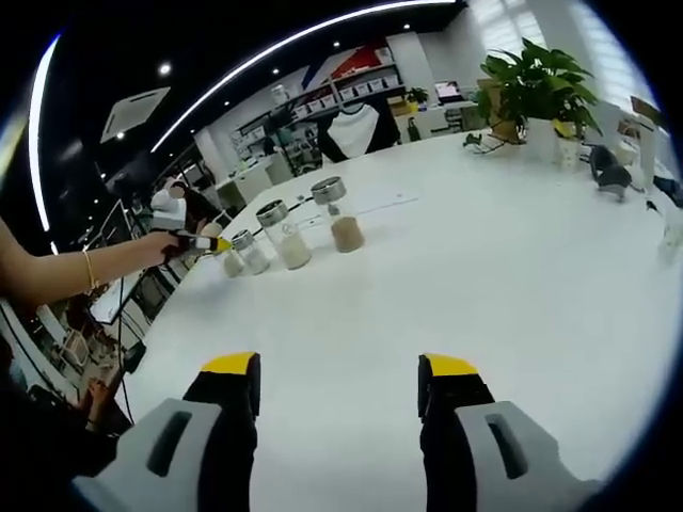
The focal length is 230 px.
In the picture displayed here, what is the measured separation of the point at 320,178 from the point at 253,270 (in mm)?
564

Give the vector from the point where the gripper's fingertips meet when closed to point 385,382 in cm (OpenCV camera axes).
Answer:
(3.5, 6.8, 6.3)

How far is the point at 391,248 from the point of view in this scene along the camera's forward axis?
35.9 centimetres

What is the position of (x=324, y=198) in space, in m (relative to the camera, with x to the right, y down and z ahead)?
(-0.021, -0.088, 0.343)

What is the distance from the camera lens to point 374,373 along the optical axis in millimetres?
203

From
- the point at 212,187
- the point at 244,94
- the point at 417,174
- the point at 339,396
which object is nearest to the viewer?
the point at 339,396

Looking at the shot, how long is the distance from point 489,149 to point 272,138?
360.2cm

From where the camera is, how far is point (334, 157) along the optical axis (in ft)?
3.709

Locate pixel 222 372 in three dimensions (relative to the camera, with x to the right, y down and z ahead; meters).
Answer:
(-0.052, 0.052, 0.080)

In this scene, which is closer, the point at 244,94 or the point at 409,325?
the point at 409,325

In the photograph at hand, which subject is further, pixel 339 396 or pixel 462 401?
pixel 339 396

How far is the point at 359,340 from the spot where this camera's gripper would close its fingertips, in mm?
124

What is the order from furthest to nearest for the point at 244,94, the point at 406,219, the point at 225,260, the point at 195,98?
the point at 244,94, the point at 195,98, the point at 225,260, the point at 406,219

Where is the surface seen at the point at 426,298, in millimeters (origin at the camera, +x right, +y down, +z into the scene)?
(106, 51, 254)

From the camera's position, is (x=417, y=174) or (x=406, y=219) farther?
(x=417, y=174)

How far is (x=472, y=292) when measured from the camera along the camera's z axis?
0.230 meters

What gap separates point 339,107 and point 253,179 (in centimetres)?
247.5

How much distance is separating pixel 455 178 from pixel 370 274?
0.353 m

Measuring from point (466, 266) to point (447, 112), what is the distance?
13.460ft

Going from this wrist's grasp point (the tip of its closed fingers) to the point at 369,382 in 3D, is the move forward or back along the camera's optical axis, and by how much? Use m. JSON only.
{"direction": "forward", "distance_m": 0.070}

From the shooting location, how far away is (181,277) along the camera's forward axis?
1753mm

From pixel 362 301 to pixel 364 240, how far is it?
14.1 cm

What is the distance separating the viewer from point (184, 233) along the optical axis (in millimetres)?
346

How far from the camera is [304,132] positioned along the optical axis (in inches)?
173.37

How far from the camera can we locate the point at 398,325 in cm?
23.9

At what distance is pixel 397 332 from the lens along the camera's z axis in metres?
0.233

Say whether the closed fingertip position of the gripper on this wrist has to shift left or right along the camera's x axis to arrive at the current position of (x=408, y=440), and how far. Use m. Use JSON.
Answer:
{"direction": "right", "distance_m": 0.048}
